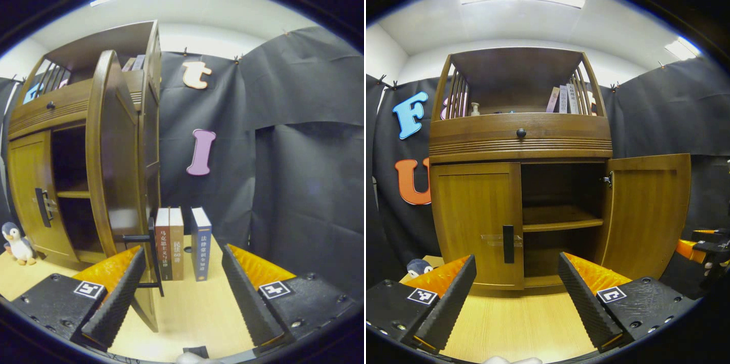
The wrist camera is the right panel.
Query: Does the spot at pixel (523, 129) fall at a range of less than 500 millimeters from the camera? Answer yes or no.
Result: Yes.
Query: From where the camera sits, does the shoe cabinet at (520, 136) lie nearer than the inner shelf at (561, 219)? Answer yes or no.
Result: Yes.
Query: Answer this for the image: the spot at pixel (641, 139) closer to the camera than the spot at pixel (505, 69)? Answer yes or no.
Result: No.
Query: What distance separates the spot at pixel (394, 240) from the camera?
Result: 595 millimeters.
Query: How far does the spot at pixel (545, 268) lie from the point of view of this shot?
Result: 588 millimeters.
